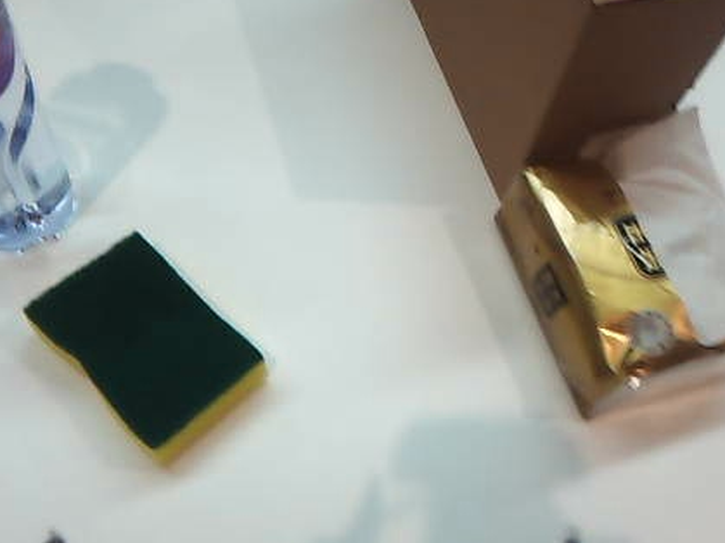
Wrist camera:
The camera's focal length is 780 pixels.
1. Which is closer to the camera if you compare the spot at pixel (229, 37) and the spot at pixel (457, 459)?
spot at pixel (457, 459)
2. Which is closer to the camera if you compare the spot at pixel (35, 82) and the sponge at (147, 343)?
sponge at (147, 343)
3. Which is closer to the camera if you compare the spot at pixel (722, 134) and the spot at pixel (625, 415)?
spot at pixel (625, 415)
4. Which is closer to the camera if you compare the spot at pixel (142, 296) and the spot at pixel (68, 31)?
spot at pixel (142, 296)
5. Could you work out the distance between the sponge at (147, 343) and the spot at pixel (35, 82)? Report lengths in mm. Leave out the unit.
208
